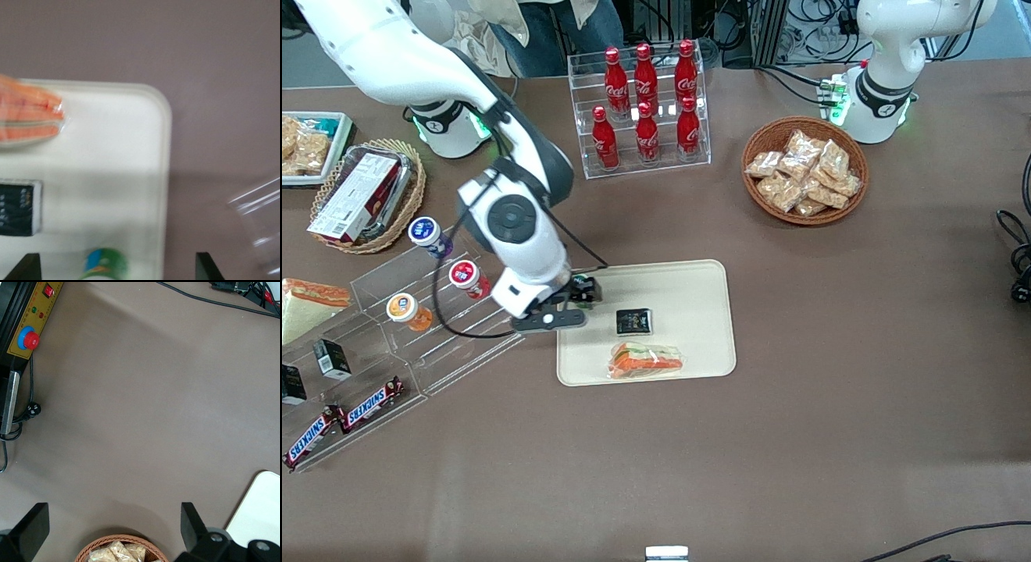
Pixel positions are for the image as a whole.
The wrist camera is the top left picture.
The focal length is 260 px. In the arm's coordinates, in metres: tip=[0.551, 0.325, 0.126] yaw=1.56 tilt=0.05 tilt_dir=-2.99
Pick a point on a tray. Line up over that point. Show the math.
Tray: at (148, 178)
Going straight down, the gripper lands at: (129, 203)
Error right in the image ≈ 0.021 m
Error up in the image ≈ 0.027 m
Image right, in the arm's axes = (cos(yaw), sin(yaw)) = (cos(1.56), sin(1.56)) = (0.011, 1.000)
Image up, in the arm's axes = (-sin(yaw), cos(yaw)) = (-1.000, 0.011)
Move = error right × image right + error up × image up = 0.021 × (0.011, 1.000) + 0.027 × (-1.000, 0.011) = (-0.027, 0.021) m
Goal = tip + move = (0.551, 0.325) + (-0.027, 0.021) = (0.524, 0.346) m
Distance to move = √((-0.027)² + 0.021²) = 0.034 m
Lined up already (within 0.02 m)? 0.034 ≥ 0.02, so no
